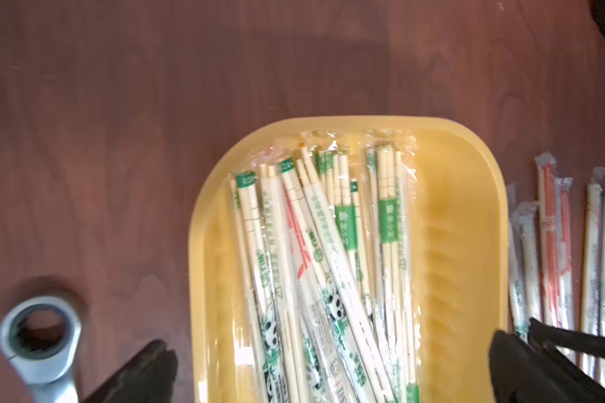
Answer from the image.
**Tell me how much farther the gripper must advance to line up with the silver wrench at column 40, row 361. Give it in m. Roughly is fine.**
0.04

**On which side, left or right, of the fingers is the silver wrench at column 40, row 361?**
left

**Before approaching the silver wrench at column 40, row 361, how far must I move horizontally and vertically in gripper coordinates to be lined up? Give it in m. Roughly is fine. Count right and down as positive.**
(-0.14, 0.07)

